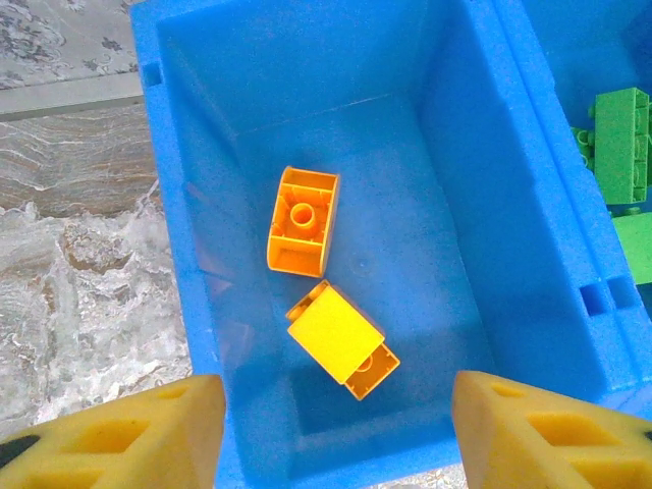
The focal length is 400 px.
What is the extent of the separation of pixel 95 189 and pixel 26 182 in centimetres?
5.3

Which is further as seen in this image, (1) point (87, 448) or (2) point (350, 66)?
(2) point (350, 66)

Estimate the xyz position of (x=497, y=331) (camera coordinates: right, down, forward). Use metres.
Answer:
(0.095, 0.049, 0.226)

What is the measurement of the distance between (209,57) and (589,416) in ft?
0.678

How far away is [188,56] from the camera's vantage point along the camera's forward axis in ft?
0.629

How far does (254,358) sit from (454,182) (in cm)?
15.1

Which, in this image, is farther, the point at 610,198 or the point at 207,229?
the point at 610,198

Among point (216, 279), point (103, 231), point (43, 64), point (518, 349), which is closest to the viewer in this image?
point (216, 279)

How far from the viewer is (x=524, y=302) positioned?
0.607ft

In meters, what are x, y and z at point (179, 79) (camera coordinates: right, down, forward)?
(-0.071, -0.077, 0.186)

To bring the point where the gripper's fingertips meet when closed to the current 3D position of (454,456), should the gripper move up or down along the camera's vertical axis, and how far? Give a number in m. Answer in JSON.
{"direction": "down", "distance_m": 0.065}

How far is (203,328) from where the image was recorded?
0.485 ft

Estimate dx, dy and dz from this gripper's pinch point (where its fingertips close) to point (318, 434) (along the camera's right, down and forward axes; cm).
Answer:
(-0.9, 7.9, 14.7)

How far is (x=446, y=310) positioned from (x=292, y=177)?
12.6 centimetres

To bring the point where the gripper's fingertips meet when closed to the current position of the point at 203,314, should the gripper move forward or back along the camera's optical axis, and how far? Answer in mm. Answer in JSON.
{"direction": "forward", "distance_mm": 56}

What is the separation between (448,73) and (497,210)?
2.94 inches

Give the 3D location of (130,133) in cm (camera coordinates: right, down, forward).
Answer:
(-14.6, -8.1, 28.9)

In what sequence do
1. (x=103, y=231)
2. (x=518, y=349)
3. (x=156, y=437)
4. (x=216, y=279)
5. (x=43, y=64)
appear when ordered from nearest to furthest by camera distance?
(x=156, y=437), (x=216, y=279), (x=518, y=349), (x=103, y=231), (x=43, y=64)

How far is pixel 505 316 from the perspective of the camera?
0.688 ft

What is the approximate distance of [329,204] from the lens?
22.8 centimetres

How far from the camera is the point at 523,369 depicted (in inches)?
8.03

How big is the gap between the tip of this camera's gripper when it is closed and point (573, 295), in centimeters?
10.2

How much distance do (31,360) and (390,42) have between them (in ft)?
0.994

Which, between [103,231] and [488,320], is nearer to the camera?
[488,320]

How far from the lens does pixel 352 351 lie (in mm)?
196

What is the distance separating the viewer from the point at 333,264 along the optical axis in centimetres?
25.9

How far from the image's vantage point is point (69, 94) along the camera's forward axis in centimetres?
30.1
